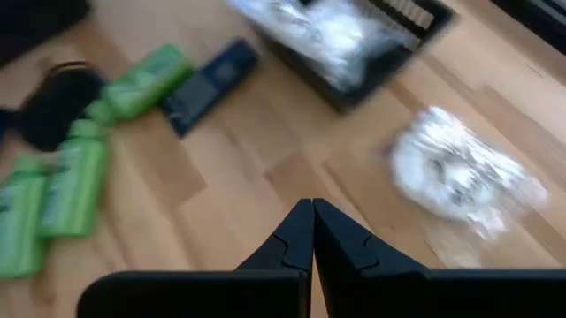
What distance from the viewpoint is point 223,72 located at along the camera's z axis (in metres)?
0.248

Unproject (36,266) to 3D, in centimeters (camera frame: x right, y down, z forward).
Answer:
(-19.7, 8.4, 22.2)

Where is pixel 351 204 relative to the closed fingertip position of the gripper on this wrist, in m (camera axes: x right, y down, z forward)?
(0.038, 0.017, 0.114)

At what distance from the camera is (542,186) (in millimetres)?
213

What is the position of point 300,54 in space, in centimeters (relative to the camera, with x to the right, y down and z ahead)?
(0.9, -7.9, 21.5)

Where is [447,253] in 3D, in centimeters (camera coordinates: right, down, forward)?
(11.5, 6.8, 20.5)

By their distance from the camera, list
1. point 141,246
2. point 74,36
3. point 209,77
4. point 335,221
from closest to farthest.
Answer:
point 335,221
point 141,246
point 209,77
point 74,36

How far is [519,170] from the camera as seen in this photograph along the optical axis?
0.679ft

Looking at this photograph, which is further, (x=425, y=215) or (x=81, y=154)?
(x=81, y=154)

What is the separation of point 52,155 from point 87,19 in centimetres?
15.9

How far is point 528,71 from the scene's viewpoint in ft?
0.805

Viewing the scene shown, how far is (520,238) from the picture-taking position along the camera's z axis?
203mm

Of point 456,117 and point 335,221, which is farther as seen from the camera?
point 456,117

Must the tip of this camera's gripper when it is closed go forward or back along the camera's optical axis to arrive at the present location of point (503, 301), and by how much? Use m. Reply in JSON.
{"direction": "back", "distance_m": 0.073}

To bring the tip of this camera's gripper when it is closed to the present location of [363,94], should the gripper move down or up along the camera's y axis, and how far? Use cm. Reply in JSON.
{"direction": "up", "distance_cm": 6.2}

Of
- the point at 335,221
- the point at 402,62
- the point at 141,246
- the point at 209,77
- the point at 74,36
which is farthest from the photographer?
the point at 74,36

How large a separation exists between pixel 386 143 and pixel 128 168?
22.4 cm

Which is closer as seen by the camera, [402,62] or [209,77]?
[402,62]

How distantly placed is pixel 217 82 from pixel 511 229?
256mm

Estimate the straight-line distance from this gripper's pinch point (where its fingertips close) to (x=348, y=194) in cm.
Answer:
12.2

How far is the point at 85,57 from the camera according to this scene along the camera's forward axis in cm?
29.8

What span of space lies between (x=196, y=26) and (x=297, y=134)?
16.5 cm

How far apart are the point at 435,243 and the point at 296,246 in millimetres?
180

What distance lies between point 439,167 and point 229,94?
0.186m

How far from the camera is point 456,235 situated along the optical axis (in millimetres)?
208

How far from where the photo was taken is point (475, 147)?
20.3cm

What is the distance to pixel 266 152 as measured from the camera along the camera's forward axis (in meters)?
0.244
